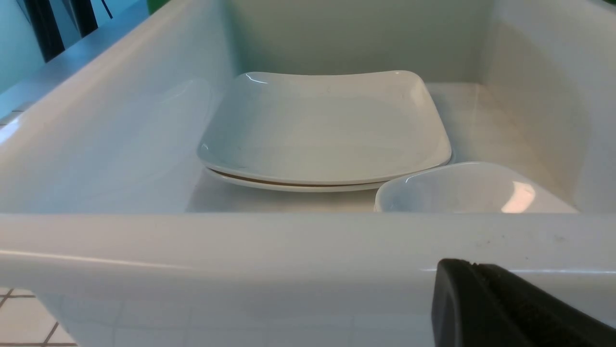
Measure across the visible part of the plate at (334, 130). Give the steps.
Real size ≈ 24.0 cm
Edge pixels: (206, 130), (443, 127)
Size in pixels = sqrt((443 - 206)^2 + (130 - 127)^2) = 237 px
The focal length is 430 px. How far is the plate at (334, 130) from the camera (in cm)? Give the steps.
Depth = focal length * real size / size in pixels = 430 * 24.0 / 237 = 43.5 cm
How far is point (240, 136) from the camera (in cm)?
45.9
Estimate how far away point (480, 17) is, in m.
0.542
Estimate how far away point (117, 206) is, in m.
0.276
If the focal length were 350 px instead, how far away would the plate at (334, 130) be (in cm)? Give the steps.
Depth = focal length * real size / size in pixels = 350 * 24.0 / 237 = 35.4 cm
